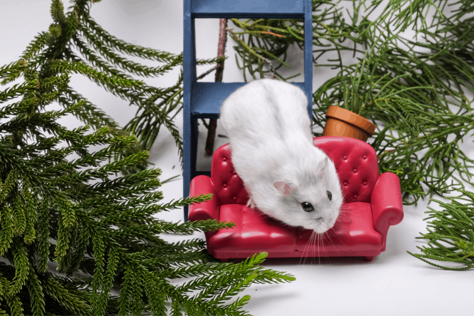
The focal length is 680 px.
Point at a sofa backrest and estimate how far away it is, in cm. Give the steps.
Pixel: (339, 152)
Opposite edges: (211, 177), (377, 164)
Size in pixels = sqrt((377 - 211)**2 + (177 - 164)**2) = 167 px
Actual size ~ 7.9 cm
Depth = focal length * actual size / size in pixels = 680 * 7.9 / 167 = 32.2 cm
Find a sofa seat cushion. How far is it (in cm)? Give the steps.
Pixel: (296, 238)
Opposite edges: (212, 236), (381, 236)
Size in pixels = 381 - 212 = 169 px
Actual size ~ 7.5 cm
Depth = focal length * actual size / size in pixels = 680 * 7.5 / 169 = 30.2 cm
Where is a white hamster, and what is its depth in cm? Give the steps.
Pixel: (280, 154)
Opposite edges: (245, 84), (320, 232)
Size in pixels = sqrt((320 - 245)**2 + (232 - 84)**2) = 166 px
Actual size ~ 7.4 cm
Depth = focal length * actual size / size in pixels = 680 * 7.4 / 166 = 30.3 cm
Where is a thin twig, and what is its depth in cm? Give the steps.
Pixel: (217, 80)
Opposite edges: (209, 155), (225, 18)
Size in pixels = sqrt((225 - 209)**2 + (155 - 18)**2) = 138 px
Actual size ~ 7.8 cm
Depth = focal length * actual size / size in pixels = 680 * 7.8 / 138 = 38.4 cm
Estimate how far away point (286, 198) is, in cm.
29.2
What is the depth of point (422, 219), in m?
0.333
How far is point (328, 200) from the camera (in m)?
0.293
